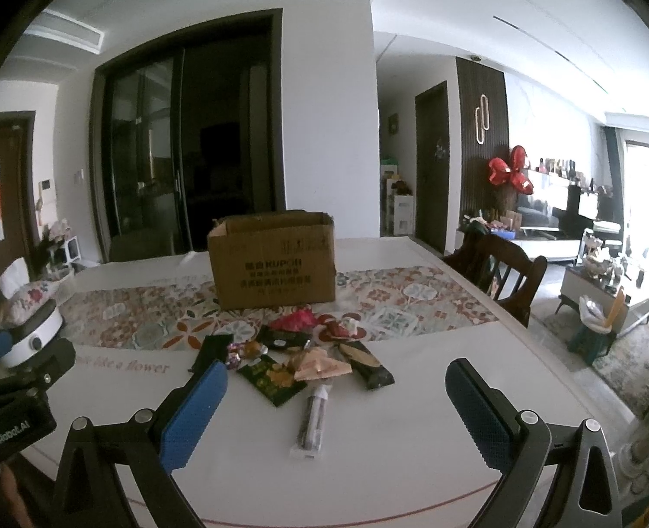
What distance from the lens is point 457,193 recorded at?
2.522m

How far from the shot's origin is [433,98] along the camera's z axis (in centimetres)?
268.4

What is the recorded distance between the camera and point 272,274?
1.567 ft

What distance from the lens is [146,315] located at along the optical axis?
0.487 metres

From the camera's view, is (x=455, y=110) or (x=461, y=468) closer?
(x=461, y=468)

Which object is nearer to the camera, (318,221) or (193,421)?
(193,421)

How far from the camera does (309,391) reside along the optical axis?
0.299 meters

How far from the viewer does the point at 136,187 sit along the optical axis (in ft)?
5.237

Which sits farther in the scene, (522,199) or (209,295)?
(522,199)

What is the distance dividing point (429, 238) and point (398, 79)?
7.556 feet

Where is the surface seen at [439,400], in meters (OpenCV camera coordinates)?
(0.135, 0.160, 0.264)

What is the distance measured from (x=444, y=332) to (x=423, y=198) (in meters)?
3.397

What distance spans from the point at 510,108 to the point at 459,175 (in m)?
1.158

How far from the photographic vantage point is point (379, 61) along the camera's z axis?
97.67 inches

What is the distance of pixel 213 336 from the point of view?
40.1 cm

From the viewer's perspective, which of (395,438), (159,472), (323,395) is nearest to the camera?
(159,472)

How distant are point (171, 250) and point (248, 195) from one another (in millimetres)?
945

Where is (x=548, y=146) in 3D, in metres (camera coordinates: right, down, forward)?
(2.767, -1.543, 2.219)

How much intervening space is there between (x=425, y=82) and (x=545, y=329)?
314.6cm

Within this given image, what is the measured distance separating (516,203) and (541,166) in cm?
64.7

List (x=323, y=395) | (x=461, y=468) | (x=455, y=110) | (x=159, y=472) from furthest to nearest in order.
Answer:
1. (x=455, y=110)
2. (x=323, y=395)
3. (x=461, y=468)
4. (x=159, y=472)

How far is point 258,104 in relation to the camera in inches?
60.88

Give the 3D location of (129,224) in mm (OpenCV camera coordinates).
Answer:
(-1548, -333, 1682)
